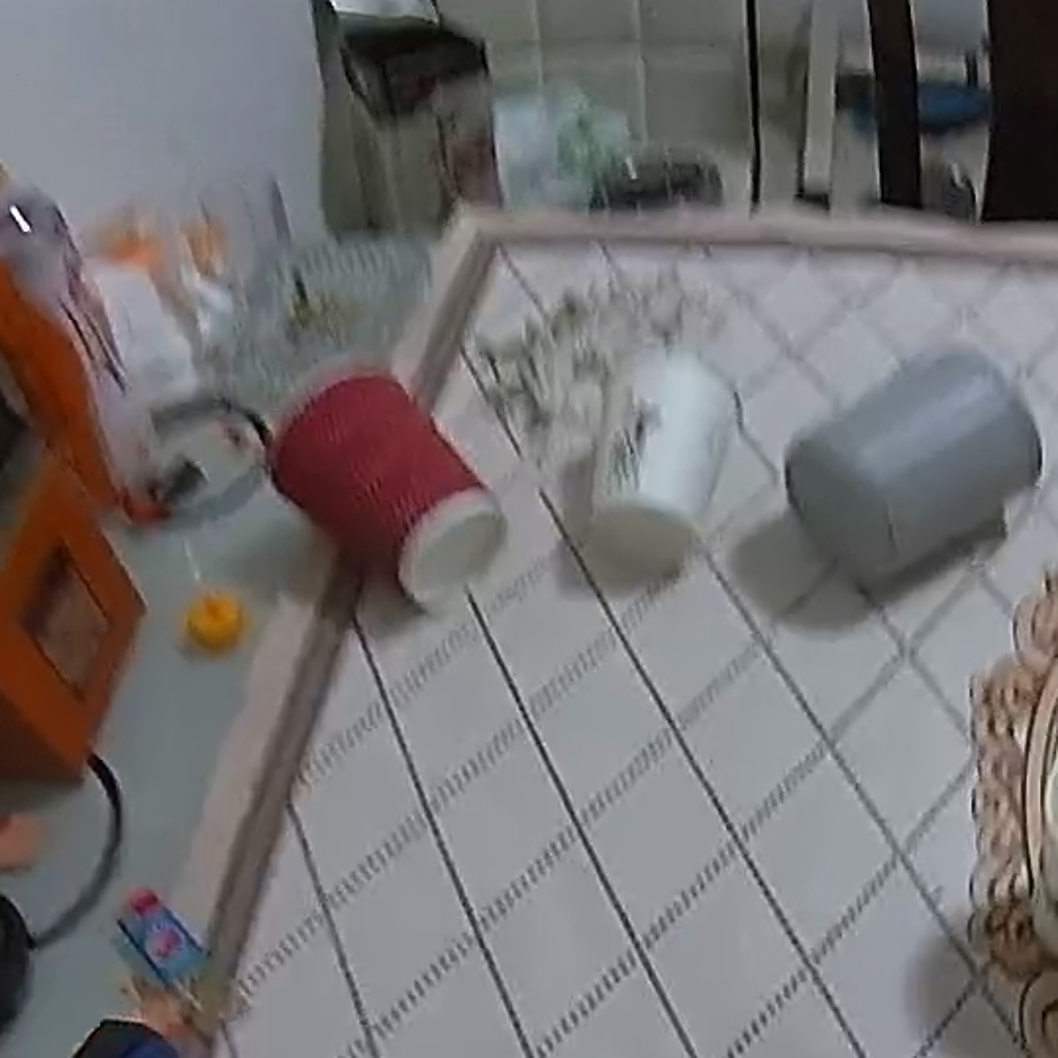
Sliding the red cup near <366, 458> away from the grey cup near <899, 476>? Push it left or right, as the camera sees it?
left
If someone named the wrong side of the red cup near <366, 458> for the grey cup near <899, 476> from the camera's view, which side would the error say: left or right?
left
